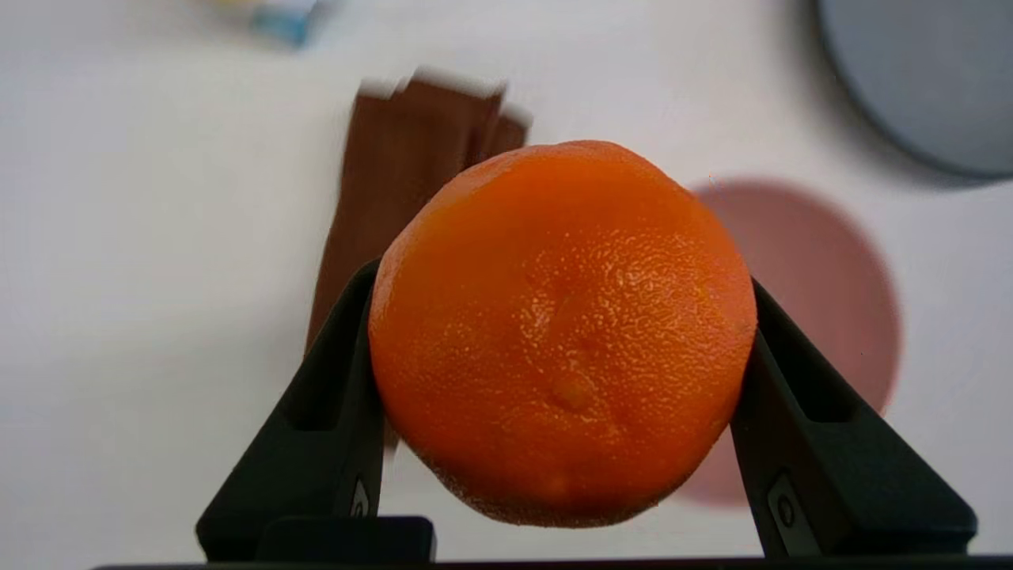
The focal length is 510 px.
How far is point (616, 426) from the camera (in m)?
0.07
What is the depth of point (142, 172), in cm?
26.7
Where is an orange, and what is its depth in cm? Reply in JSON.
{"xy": [564, 305], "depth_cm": 7.3}
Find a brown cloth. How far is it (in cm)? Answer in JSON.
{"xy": [423, 133], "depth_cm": 23.7}
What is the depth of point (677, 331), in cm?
7.5
